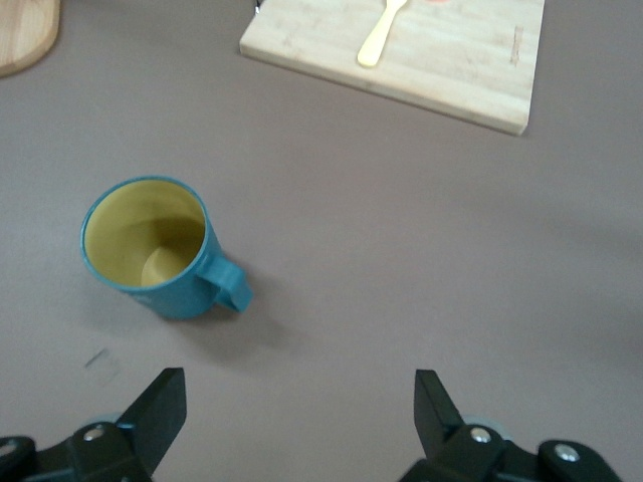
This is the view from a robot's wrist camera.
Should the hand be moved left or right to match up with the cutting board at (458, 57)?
right

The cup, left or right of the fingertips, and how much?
left 0.139 metres

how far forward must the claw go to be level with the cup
0.174 metres

